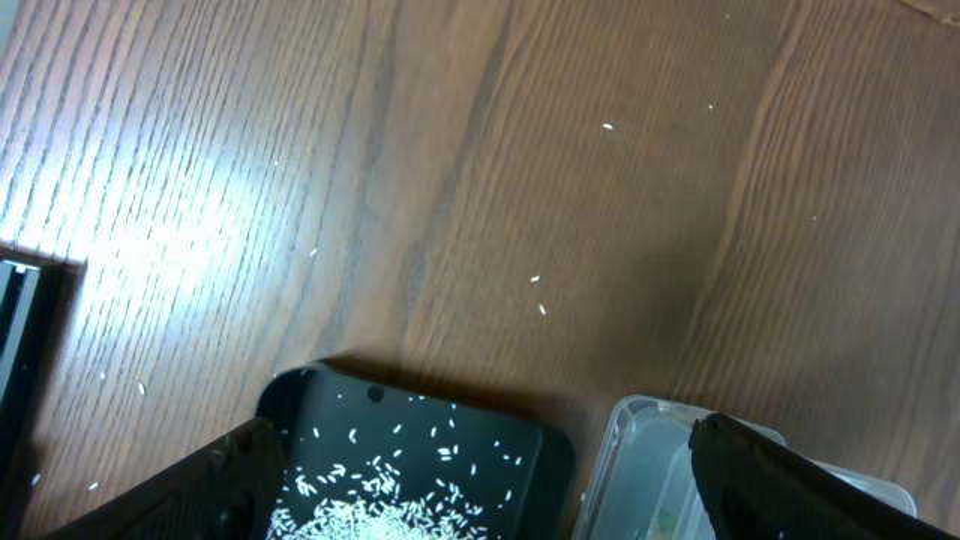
Is the black tray seen at (x=452, y=420) beyond where the jaws end up after a 200 millimetres advance along their pointing direction?
=> no
Which way, and how far, should the hand shift sideways to be centered on the black tray seen at (x=452, y=420)? Tell me briefly.
=> Best guess: 20 millimetres left.
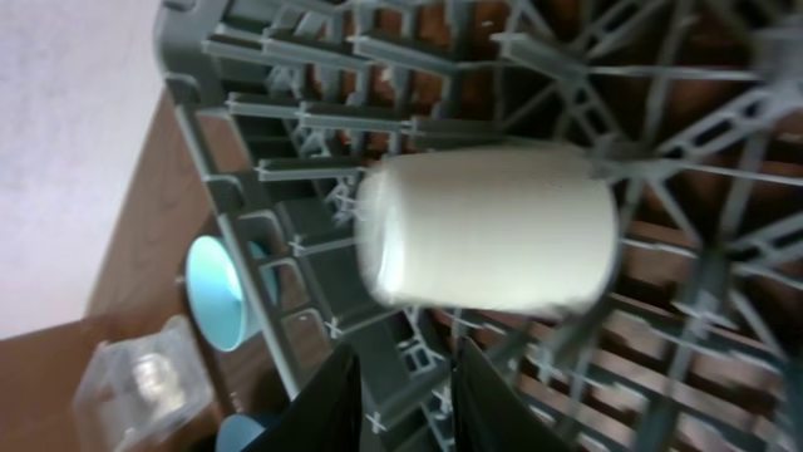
Is the white cup seen at (x=489, y=226) beyond where the jaws end up after a 26 millimetres advance along their pointing direction?
=> yes
Which way, and how far, should the hand shift sideways to be centered on the white cup seen at (x=489, y=226)? Tell me briefly.
=> Best guess: 33 millimetres right.
